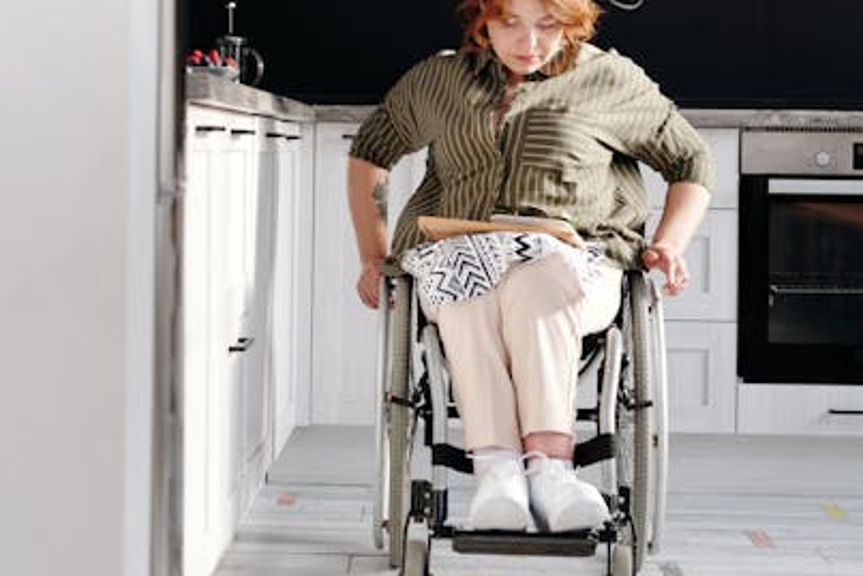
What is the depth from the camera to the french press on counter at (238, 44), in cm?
495.5
